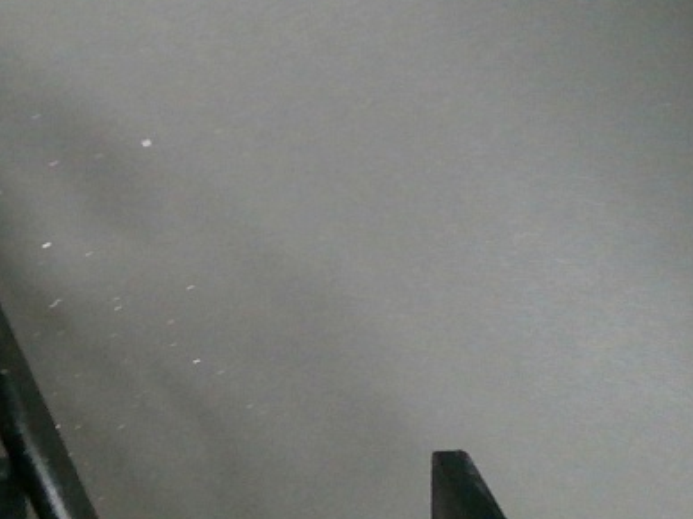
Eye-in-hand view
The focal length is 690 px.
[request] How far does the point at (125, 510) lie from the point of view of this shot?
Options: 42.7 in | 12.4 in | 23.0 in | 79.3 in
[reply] 12.4 in
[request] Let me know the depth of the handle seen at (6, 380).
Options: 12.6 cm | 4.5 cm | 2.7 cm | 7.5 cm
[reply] 12.6 cm
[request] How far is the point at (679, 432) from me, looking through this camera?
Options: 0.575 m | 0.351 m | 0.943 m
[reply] 0.351 m
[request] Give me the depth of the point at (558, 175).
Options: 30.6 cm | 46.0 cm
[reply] 30.6 cm
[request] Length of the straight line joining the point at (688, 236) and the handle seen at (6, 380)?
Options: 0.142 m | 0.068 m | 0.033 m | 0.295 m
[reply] 0.295 m
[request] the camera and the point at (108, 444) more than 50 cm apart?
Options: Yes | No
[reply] No
